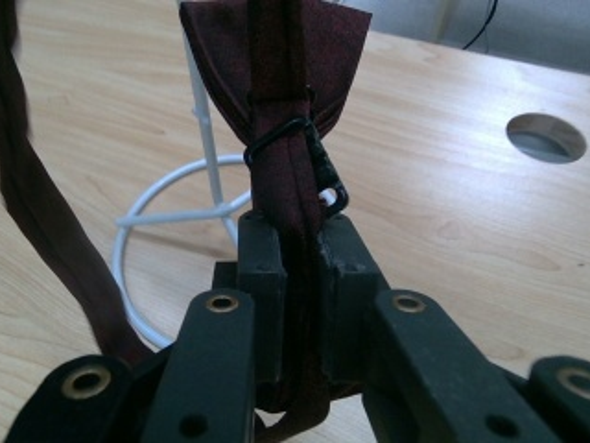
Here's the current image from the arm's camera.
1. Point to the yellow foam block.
I can't answer that: there isn't a yellow foam block in the photo.
2. Give the depth of the small black clip near (318, 159) relative to the camera. (in centimetres) Tell me briefly.
It's roughly 9.3 centimeters from the lens.
